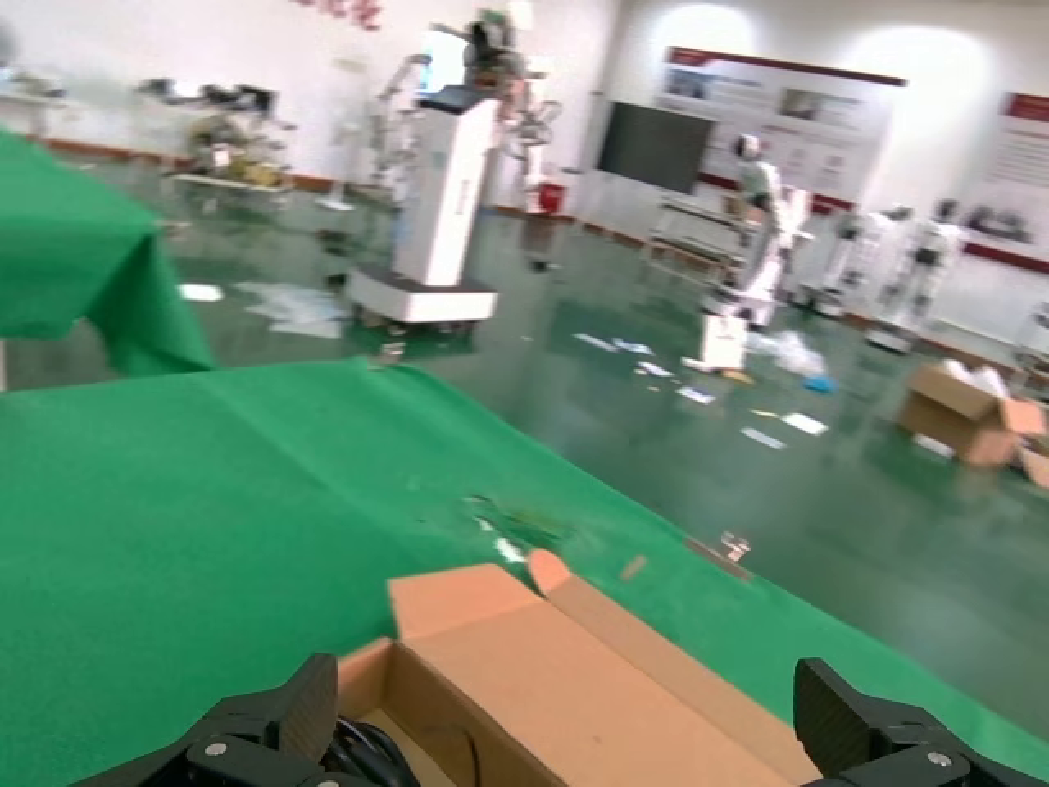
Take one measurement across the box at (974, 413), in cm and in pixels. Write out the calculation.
Actual span ≈ 37.6 cm
Endpoints: (958, 456), (983, 390)
Span in pixels = √((983 - 958)² + (456 - 390)²) = 71 px
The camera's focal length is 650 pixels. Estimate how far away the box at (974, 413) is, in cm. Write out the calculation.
Depth = focal length × actual span / span in pixels = 650 × 37.6 / 71 = 344.2 cm
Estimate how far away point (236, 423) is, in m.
0.654
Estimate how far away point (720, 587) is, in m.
0.618
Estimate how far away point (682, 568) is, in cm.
63.4
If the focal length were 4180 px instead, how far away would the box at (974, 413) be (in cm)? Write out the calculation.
Depth = focal length × actual span / span in pixels = 4180 × 37.6 / 71 = 2213.6 cm
